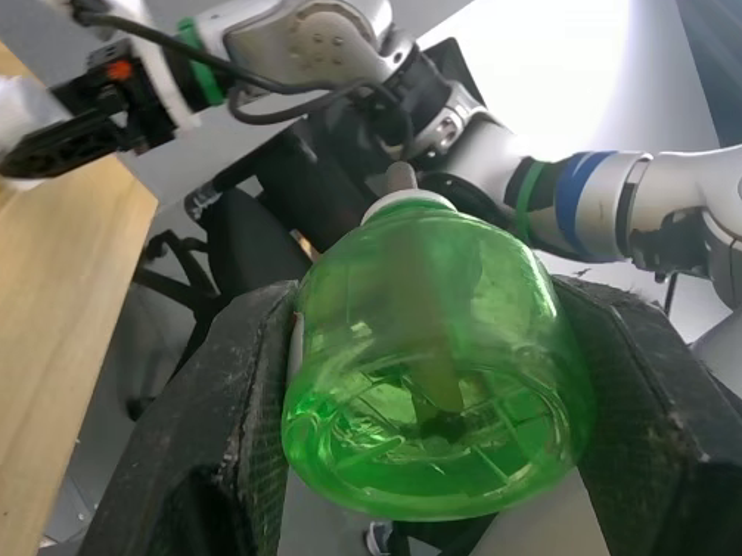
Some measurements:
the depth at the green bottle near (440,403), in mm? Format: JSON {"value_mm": 73}
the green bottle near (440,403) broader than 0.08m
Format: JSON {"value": false}
